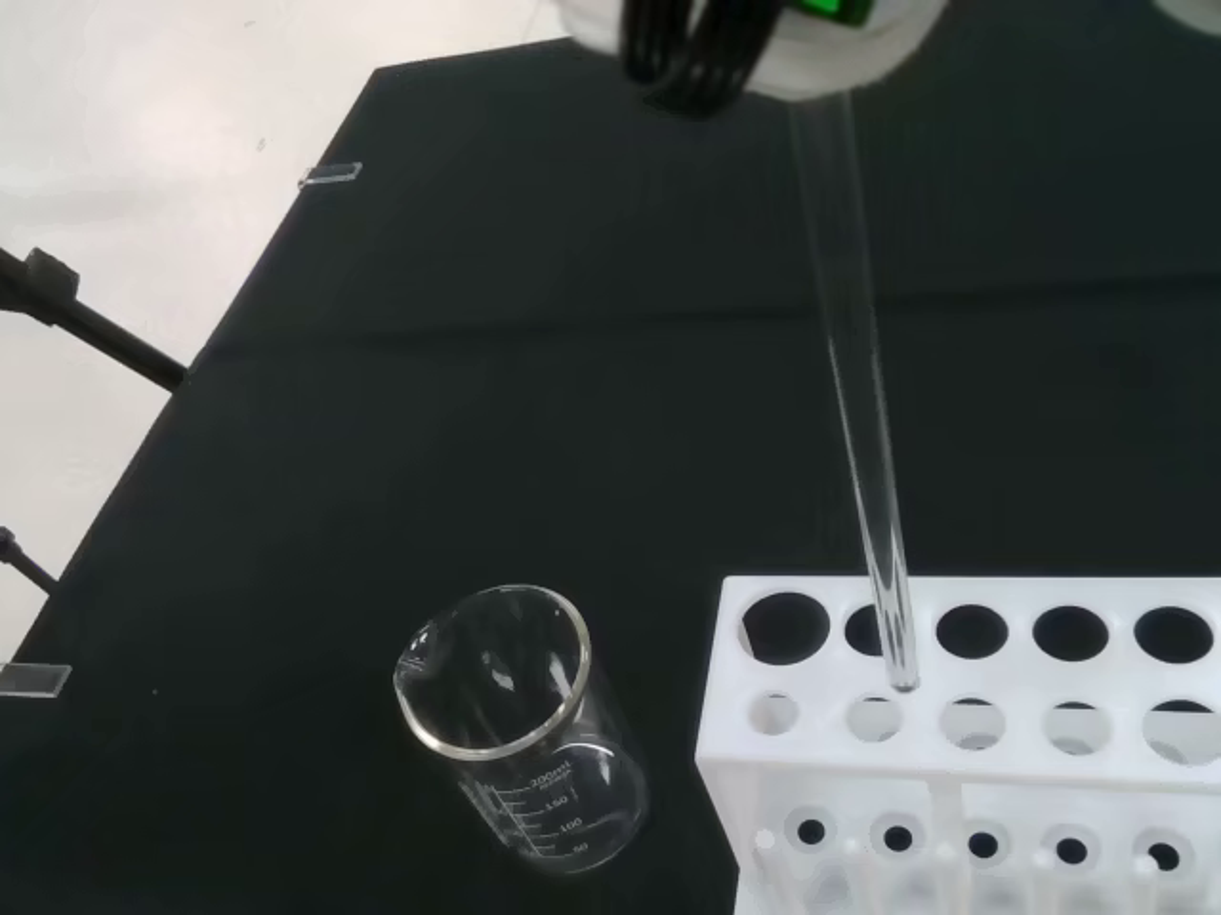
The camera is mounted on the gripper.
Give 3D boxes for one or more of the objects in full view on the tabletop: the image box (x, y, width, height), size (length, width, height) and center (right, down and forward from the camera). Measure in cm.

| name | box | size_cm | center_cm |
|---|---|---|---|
| glass beaker | [393, 585, 256, 288] | [6.8, 6.6, 9.8] | [-2.8, 10.4, 43.0] |

